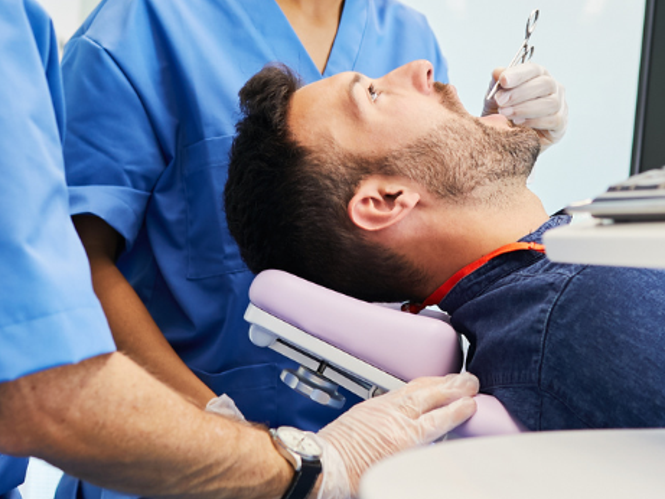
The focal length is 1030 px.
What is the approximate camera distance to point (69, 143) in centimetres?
141

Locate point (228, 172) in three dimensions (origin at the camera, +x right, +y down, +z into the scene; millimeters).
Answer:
(-144, -109, 1462)

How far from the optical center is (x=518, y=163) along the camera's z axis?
1.44 metres

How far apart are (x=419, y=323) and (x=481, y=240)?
29 centimetres

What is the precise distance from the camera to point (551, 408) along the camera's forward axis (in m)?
0.99

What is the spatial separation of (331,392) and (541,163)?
213 centimetres

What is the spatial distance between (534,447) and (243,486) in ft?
1.36

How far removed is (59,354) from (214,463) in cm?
18

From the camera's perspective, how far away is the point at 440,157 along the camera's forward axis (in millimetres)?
1386

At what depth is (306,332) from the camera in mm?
1110

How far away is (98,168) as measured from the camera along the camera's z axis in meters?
1.42

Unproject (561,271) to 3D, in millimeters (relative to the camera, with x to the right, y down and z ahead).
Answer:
(245, 24, 1092)

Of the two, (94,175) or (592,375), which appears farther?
(94,175)

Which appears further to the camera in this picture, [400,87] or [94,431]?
[400,87]

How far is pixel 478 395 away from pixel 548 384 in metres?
0.08

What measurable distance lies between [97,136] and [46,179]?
0.59m

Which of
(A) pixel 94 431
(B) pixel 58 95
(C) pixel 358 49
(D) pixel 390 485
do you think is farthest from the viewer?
(C) pixel 358 49

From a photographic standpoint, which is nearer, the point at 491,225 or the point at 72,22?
the point at 491,225

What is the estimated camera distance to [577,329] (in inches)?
38.3

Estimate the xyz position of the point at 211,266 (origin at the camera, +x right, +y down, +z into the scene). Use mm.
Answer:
(-168, 21, 1481)

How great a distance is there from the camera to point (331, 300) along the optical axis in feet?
3.63

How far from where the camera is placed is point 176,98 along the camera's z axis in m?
1.51

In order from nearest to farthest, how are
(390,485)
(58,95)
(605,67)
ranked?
(390,485), (58,95), (605,67)
